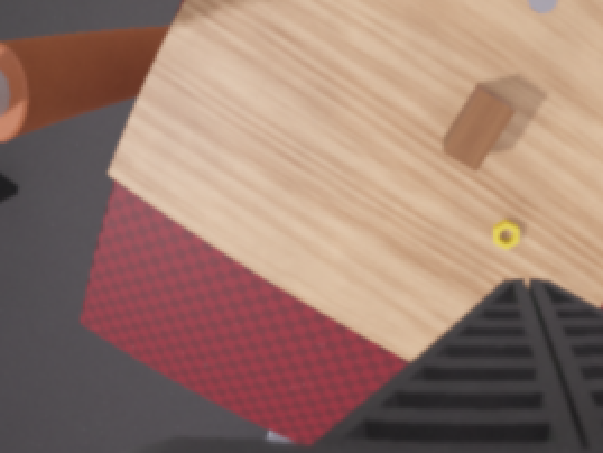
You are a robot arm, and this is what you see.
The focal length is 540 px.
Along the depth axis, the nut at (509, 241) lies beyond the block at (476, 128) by 5.8cm.
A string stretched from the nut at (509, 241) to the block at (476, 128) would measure 10.5cm.
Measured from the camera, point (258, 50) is 39.4cm away.
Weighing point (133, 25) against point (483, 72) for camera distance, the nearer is point (483, 72).
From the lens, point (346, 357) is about 47.3cm away.
